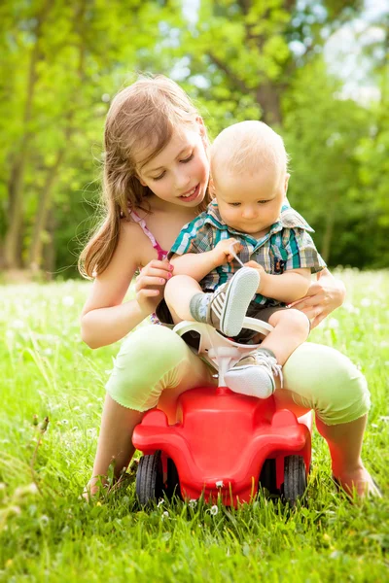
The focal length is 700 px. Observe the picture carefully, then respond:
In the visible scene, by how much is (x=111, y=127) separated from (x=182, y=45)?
700 inches

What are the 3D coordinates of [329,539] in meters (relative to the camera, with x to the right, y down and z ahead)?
(0.36, 0.67, 1.89)

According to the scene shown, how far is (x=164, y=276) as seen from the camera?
2379 mm

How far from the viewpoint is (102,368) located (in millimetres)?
3848

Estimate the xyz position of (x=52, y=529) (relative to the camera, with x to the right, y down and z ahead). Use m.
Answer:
(-0.41, 0.68, 2.01)

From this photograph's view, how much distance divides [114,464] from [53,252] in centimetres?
2581

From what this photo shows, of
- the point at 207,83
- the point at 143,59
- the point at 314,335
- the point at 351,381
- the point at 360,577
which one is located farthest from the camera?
the point at 207,83

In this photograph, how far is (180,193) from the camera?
2.50 meters

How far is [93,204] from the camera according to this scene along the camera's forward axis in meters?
3.11

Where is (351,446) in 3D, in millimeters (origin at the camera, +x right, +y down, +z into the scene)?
(502, 496, 2234)

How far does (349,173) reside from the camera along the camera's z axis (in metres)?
22.2

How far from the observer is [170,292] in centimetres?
231

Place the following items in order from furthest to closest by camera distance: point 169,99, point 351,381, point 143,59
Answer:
point 143,59
point 169,99
point 351,381

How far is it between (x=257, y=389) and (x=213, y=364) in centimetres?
35

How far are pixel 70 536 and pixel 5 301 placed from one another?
223 inches

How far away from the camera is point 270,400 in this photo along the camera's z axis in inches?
90.5

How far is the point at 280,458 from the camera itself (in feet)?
7.34

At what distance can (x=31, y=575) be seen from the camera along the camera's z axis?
1751 millimetres

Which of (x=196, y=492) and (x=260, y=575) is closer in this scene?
(x=260, y=575)

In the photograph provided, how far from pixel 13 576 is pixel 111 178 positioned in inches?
56.6

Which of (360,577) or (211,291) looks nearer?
(360,577)

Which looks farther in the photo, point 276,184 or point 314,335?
point 314,335

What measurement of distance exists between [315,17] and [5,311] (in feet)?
69.9
